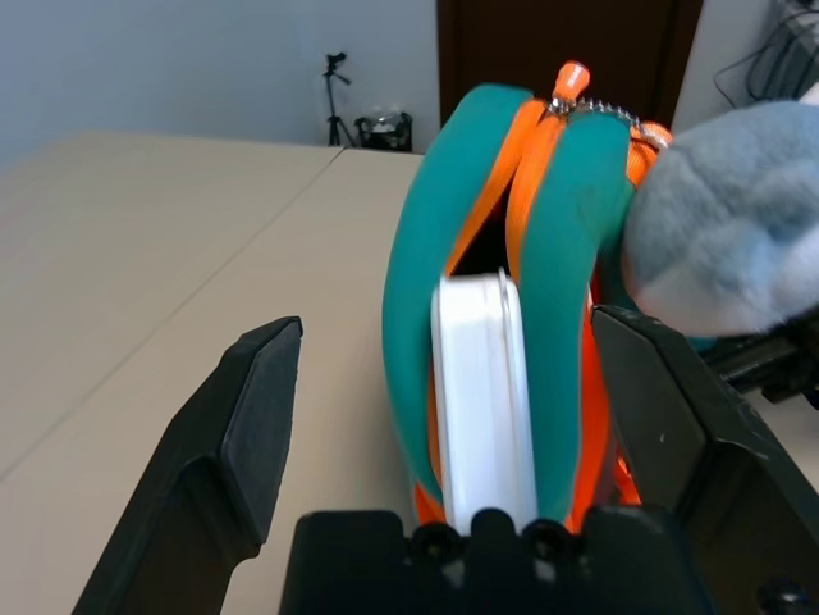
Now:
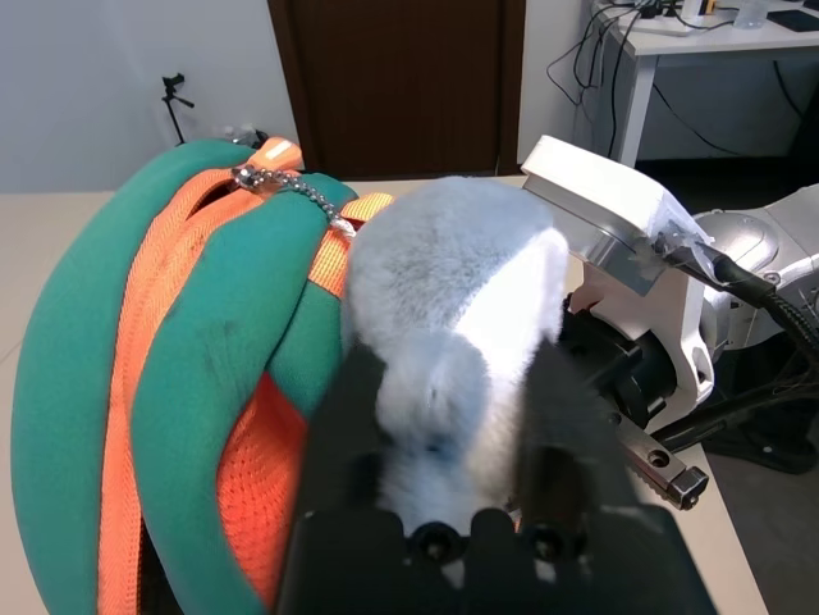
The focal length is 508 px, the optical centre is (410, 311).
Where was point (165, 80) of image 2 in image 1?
[329, 57]
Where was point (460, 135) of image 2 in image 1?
hidden
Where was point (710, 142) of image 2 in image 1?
out of view
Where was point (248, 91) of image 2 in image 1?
[402, 73]
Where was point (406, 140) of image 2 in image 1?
hidden
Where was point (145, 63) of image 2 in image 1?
[315, 40]
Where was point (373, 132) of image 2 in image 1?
hidden
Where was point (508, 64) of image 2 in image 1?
[671, 68]
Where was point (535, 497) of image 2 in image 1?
on the gripper
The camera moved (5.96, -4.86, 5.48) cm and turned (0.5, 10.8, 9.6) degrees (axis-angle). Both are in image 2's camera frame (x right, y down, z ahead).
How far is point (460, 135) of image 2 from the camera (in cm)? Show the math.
Match in image 1: hidden, so can't triangulate
Estimated depth ≈ 224.2 cm
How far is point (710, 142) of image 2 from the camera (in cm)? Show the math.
Match in image 1: out of view, so can't triangulate
Estimated depth ≈ 209.1 cm
